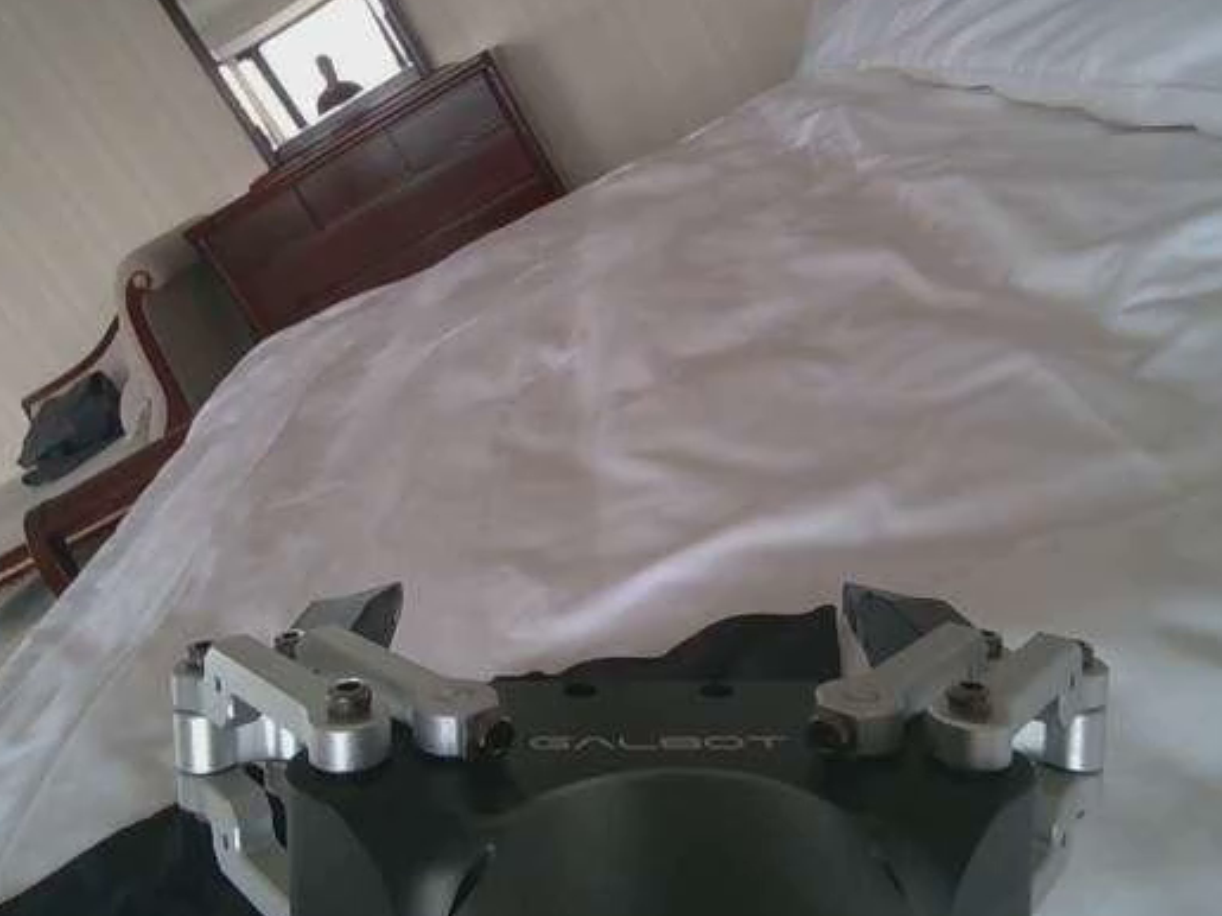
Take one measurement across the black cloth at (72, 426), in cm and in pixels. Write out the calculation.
True size: about 41.8 cm
Edges: (19, 462), (120, 395)
Apparent size = sqrt((120 - 19)^2 + (462 - 395)^2) = 121 px
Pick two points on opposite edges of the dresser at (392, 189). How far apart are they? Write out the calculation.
True size: about 112.3 cm
Edges: (224, 280), (523, 120)
Apparent size = sqrt((523 - 224)^2 + (280 - 120)^2) = 339 px
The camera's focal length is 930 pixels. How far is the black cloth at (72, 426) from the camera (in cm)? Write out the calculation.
Distance from the camera = focal length * true size / apparent size = 930 * 41.8 / 121 = 321.3 cm
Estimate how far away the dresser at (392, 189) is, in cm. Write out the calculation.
Distance from the camera = focal length * true size / apparent size = 930 * 112.3 / 339 = 308.1 cm
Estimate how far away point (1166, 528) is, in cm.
33.8
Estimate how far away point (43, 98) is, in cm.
329.6
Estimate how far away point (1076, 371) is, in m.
0.455
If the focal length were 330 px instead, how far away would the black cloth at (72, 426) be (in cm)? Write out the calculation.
Distance from the camera = focal length * true size / apparent size = 330 * 41.8 / 121 = 114.0 cm
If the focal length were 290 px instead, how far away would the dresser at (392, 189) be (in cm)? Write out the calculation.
Distance from the camera = focal length * true size / apparent size = 290 * 112.3 / 339 = 96.1 cm
